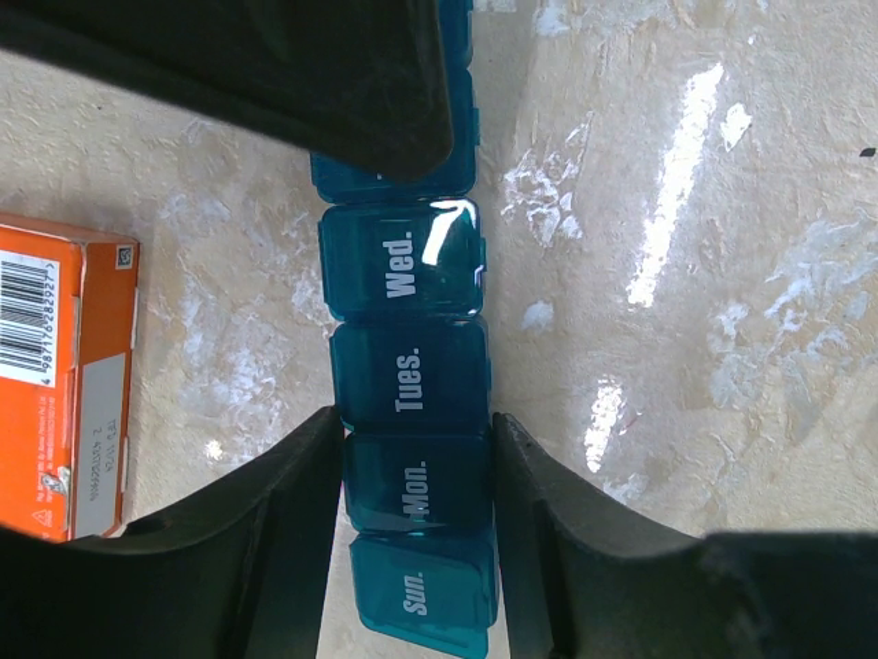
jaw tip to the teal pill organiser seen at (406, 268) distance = 4.5 cm
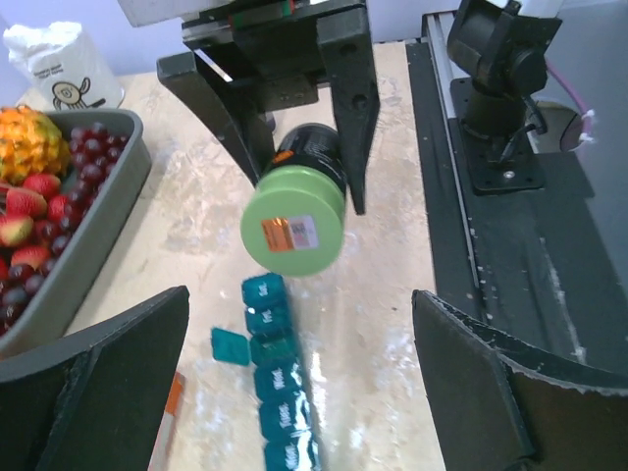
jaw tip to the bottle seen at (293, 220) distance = 4.3 cm
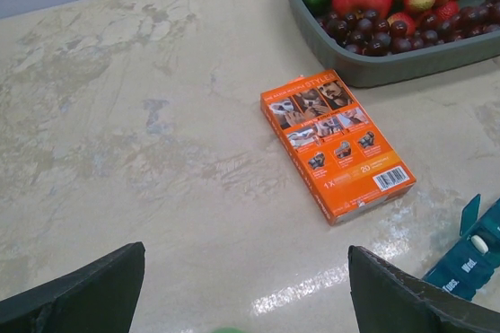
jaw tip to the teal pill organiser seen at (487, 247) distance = 28.7 cm
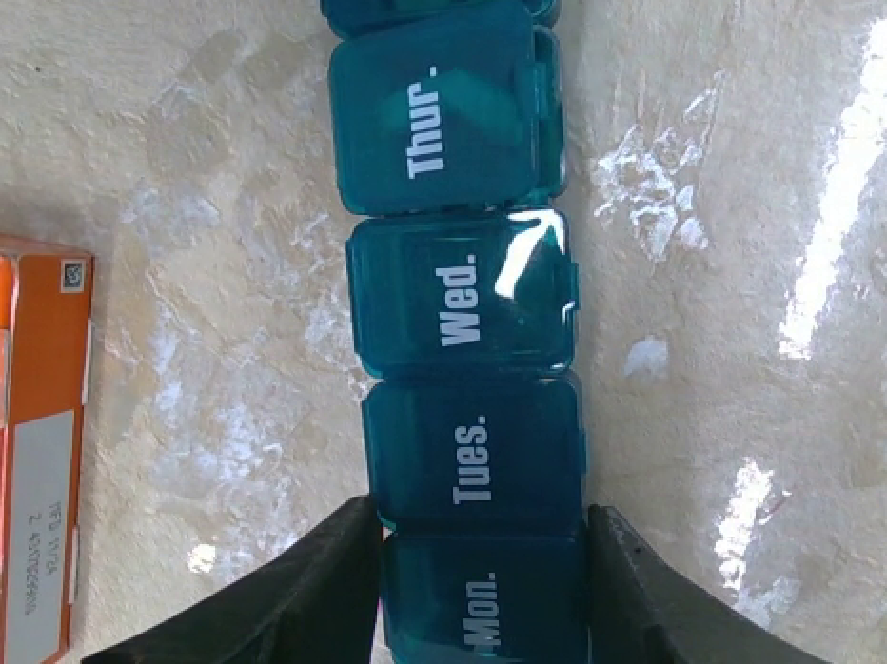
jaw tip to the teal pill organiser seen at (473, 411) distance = 2.8 cm
